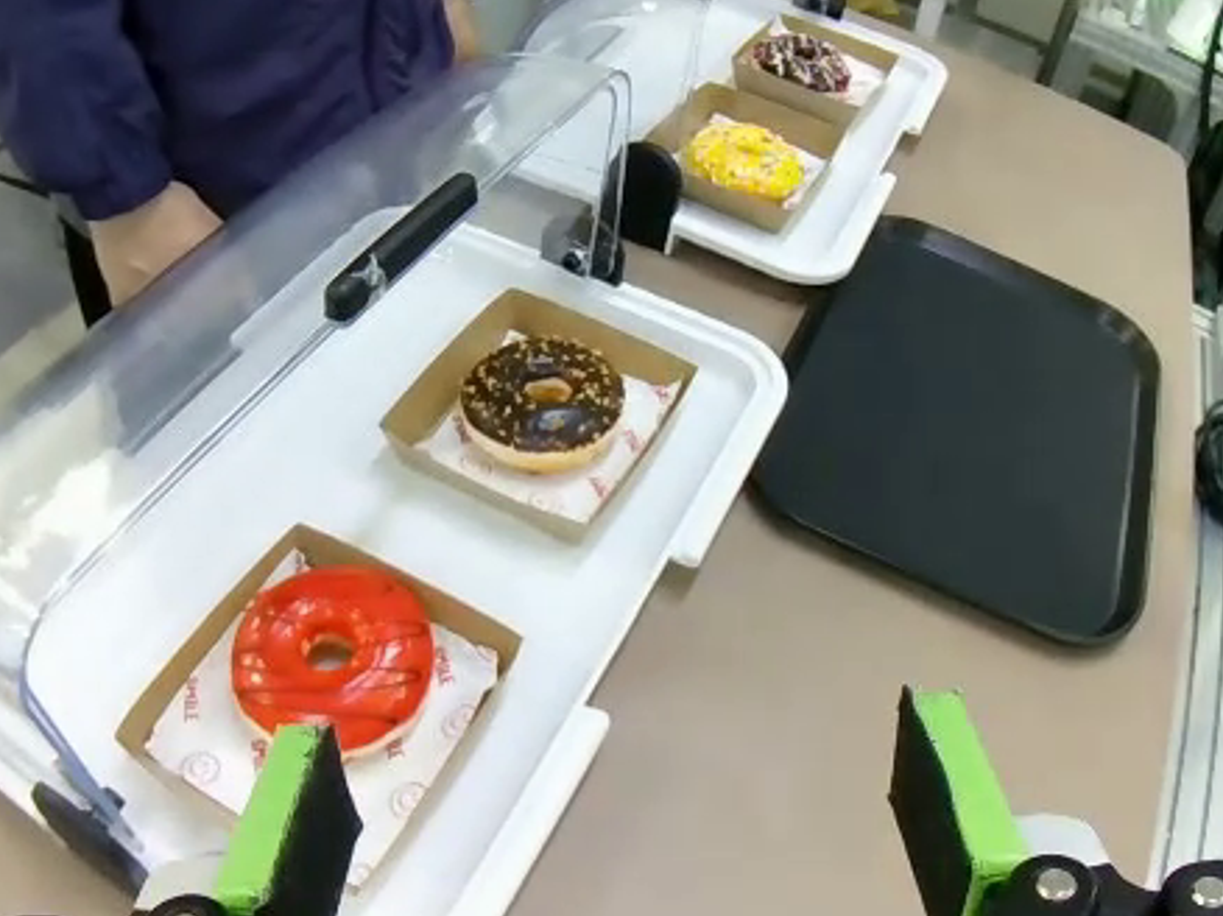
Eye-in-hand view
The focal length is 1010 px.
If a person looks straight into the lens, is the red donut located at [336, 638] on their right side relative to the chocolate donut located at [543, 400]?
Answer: yes
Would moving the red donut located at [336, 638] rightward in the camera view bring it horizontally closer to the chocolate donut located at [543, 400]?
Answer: yes
